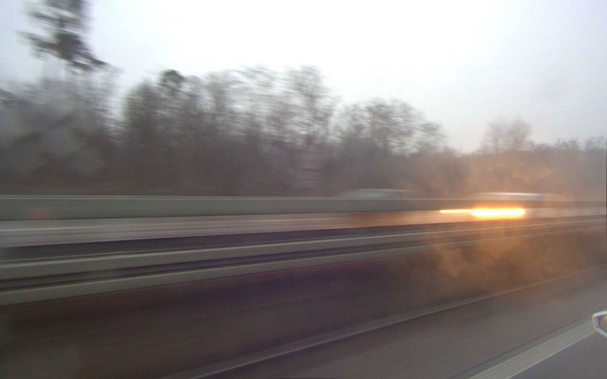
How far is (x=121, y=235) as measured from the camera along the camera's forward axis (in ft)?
10.3

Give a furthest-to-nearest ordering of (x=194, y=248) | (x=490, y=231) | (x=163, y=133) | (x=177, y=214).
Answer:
(x=490, y=231) > (x=194, y=248) > (x=177, y=214) > (x=163, y=133)

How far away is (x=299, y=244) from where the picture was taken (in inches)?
149

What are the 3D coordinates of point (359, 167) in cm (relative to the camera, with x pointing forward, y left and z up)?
(3902, -673, 294)

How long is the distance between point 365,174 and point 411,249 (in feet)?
115

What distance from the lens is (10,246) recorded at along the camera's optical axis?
3.00 meters

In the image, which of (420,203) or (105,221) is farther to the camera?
(420,203)

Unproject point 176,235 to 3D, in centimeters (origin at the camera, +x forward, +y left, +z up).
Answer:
(322, 133, -44)

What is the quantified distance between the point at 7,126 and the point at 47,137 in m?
4.45

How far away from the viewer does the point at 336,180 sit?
3733 cm

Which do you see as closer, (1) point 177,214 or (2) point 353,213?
(1) point 177,214

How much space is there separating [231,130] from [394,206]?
27400mm

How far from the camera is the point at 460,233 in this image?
5.46m

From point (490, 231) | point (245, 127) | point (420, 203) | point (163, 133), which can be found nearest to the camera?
point (163, 133)

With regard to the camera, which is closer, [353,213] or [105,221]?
[105,221]

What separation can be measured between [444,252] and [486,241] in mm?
841

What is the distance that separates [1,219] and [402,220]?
4924 millimetres

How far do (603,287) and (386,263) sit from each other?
3.36m

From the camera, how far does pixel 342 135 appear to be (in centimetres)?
5256

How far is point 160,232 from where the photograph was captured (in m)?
3.16

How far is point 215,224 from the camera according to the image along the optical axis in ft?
12.0

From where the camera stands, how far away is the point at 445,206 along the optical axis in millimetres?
5544

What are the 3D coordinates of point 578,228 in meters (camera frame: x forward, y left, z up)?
(7.93, -6.93, -0.90)
